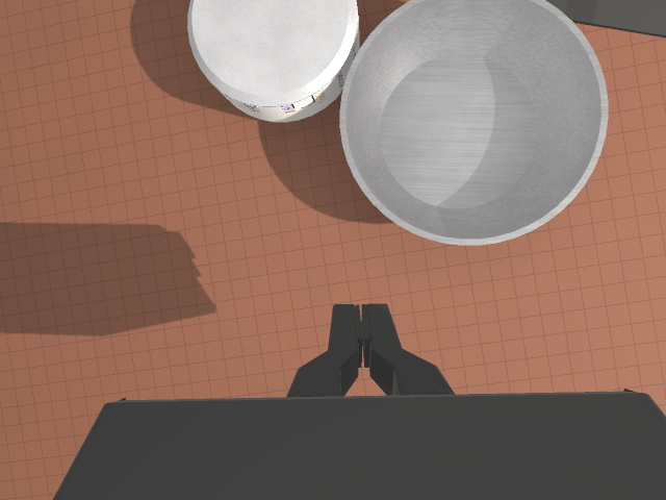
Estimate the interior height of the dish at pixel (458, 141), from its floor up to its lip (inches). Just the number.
1.2

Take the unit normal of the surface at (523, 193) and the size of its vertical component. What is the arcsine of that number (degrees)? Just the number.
37

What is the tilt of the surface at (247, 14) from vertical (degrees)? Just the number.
90

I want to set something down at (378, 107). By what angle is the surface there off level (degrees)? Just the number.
50

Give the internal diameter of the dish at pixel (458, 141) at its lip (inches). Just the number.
4.5

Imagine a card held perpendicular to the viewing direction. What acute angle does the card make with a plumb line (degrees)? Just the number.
84

